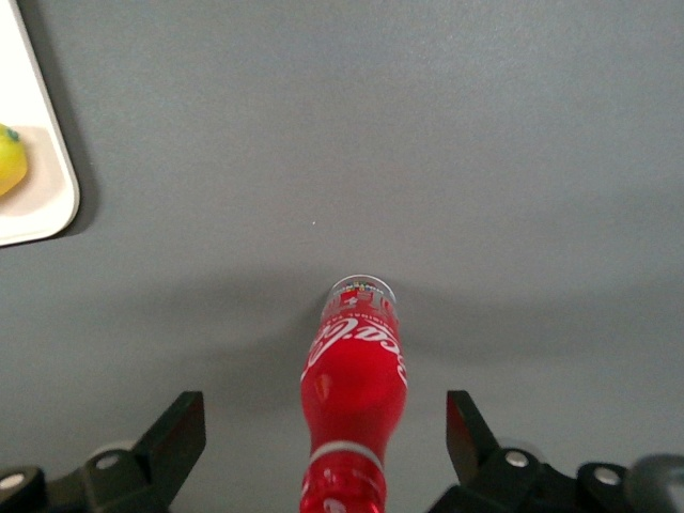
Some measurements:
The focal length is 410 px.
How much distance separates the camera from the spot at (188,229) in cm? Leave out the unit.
28.7
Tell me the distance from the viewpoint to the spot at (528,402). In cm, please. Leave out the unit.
31.2
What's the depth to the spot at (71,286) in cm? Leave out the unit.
30.0
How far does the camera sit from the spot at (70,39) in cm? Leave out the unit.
25.9
